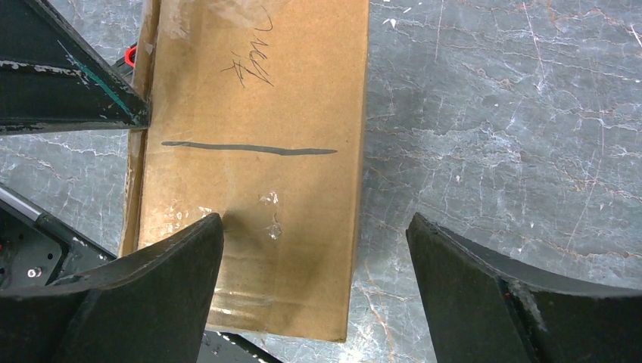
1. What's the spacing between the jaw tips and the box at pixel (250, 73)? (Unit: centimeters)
7.6
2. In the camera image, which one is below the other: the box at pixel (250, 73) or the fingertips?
the fingertips
